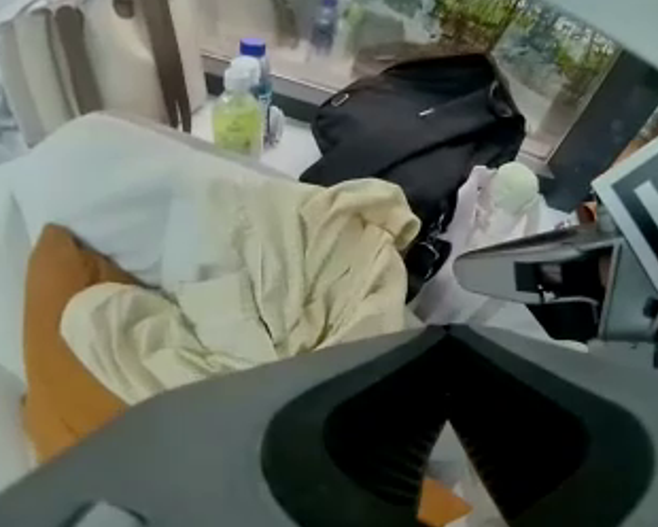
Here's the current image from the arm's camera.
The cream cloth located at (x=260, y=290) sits 32.9cm from the camera.
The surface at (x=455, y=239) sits 48.3cm from the camera.
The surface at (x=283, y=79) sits 68.6cm from the camera.
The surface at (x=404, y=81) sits 52.3cm from the camera.
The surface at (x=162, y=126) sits 38.5cm from the camera.
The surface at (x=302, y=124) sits 66.8cm from the camera.
